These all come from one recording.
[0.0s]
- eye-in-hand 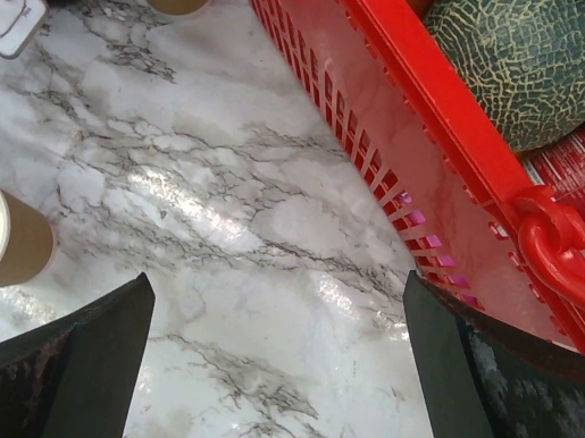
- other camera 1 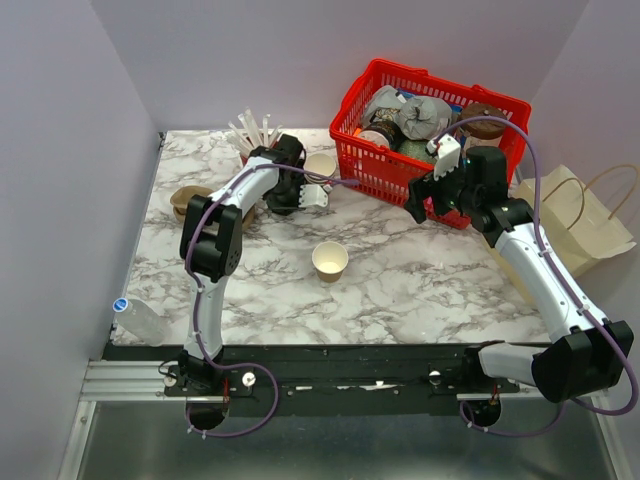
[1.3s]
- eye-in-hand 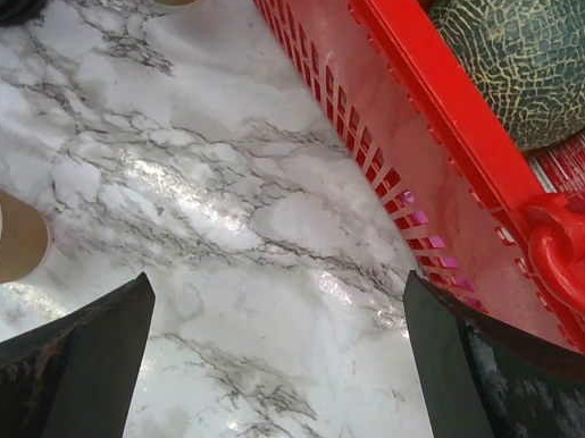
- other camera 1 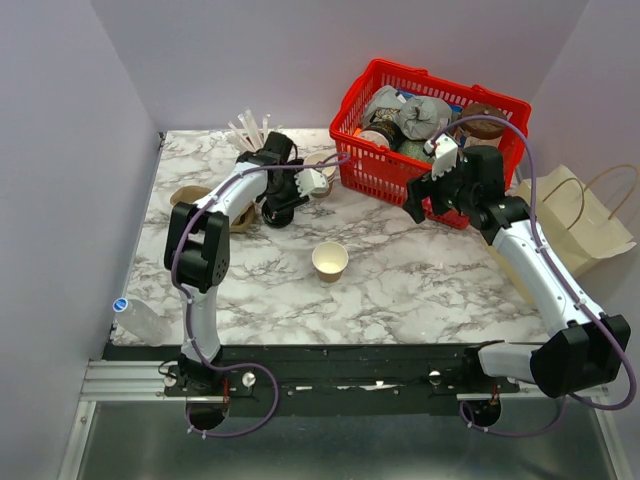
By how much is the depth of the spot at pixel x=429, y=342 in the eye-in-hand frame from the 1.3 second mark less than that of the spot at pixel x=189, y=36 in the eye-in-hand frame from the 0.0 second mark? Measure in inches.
11.1 inches

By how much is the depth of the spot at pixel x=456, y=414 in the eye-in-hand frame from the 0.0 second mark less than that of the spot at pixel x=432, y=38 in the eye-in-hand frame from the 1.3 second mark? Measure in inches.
1.5 inches

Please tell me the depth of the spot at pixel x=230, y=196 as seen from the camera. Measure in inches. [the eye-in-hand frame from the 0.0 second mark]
15.0 inches

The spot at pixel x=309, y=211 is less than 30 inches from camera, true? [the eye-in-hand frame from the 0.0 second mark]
yes

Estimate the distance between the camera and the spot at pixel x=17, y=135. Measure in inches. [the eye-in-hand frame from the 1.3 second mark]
14.8 inches

